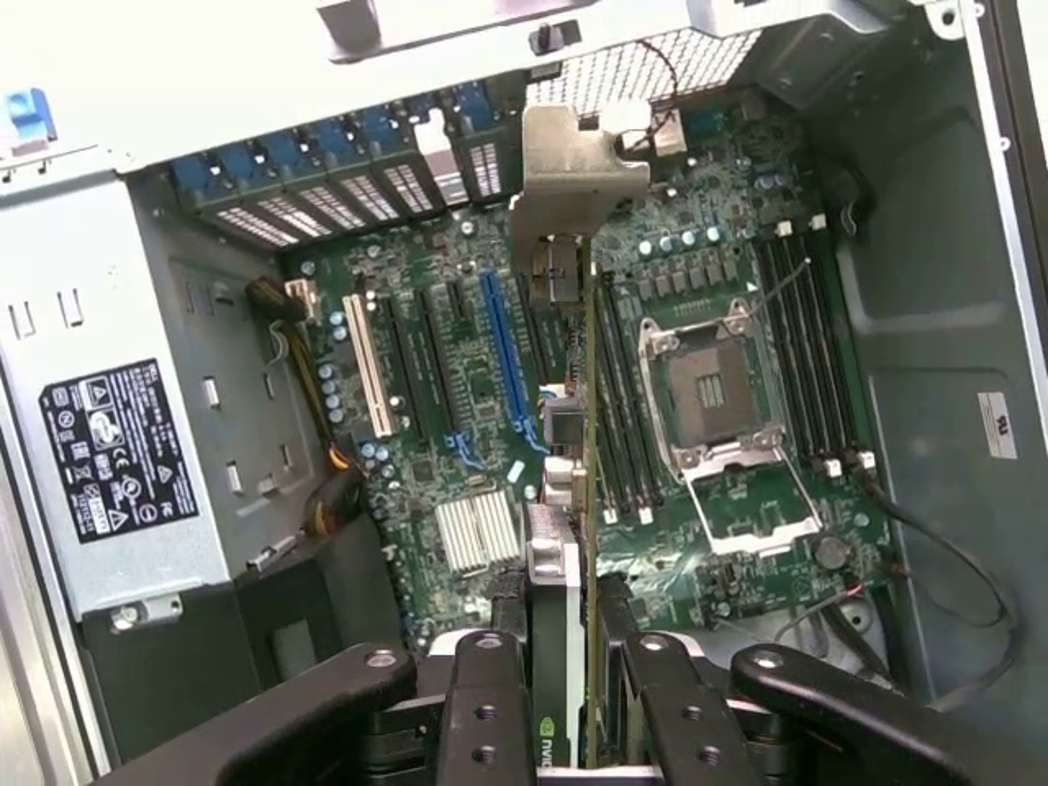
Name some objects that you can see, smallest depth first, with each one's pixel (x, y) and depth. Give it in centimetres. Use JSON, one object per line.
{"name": "black cable", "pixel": [953, 700], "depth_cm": 31.8}
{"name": "blue PCIe slot", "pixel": [493, 298], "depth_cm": 38.2}
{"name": "black RAM slot", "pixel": [816, 248], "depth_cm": 38.4}
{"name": "black RAM slot", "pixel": [423, 300], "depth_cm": 38.6}
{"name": "green motherboard", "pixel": [434, 357], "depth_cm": 38.8}
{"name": "black RAM slot", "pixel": [539, 351], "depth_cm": 38.8}
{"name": "black RAM slot", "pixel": [790, 362], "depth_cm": 38.9}
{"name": "black RAM slot", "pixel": [835, 393], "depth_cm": 38.9}
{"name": "black RAM slot", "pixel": [814, 392], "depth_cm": 38.9}
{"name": "black RAM slot", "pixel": [616, 352], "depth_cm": 39.0}
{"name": "black RAM slot", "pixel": [405, 369], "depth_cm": 39.0}
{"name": "silver heatsink", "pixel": [477, 533], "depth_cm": 39.2}
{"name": "black RAM slot", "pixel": [611, 446], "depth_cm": 39.2}
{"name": "black cable", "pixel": [834, 616], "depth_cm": 41.1}

